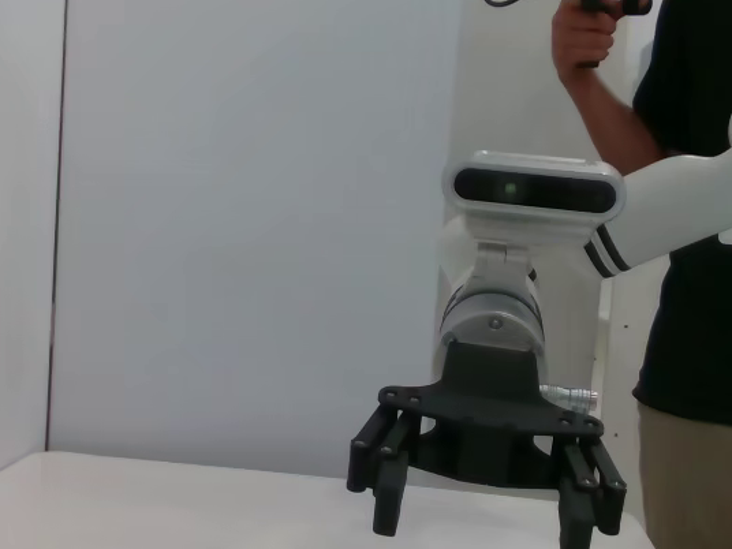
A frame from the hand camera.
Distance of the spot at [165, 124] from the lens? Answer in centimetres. 90.5 centimetres
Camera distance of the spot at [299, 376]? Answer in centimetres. 92.4 centimetres
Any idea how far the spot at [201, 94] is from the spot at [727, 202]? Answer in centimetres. 55.5 centimetres
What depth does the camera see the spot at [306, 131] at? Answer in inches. 35.1 inches
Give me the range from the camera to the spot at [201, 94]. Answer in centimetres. 89.7 centimetres
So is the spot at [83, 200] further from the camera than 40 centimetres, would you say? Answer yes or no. yes
